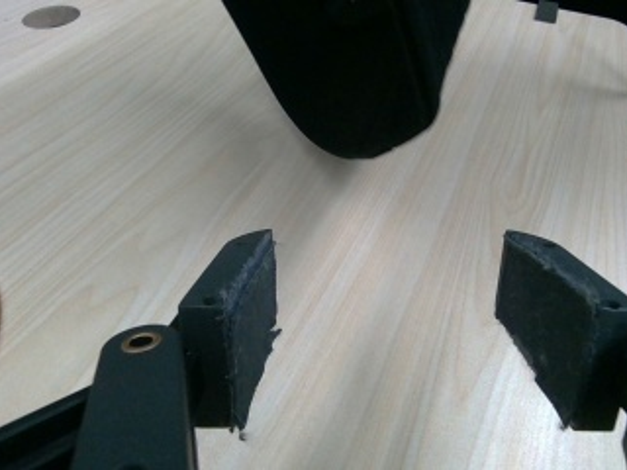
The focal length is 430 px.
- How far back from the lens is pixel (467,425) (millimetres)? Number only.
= 175
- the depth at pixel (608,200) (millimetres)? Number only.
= 253
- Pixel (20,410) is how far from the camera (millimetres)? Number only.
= 190
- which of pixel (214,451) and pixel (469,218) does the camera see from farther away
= pixel (469,218)
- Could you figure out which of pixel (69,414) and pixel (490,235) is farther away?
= pixel (490,235)
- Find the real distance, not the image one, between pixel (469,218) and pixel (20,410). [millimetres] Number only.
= 239
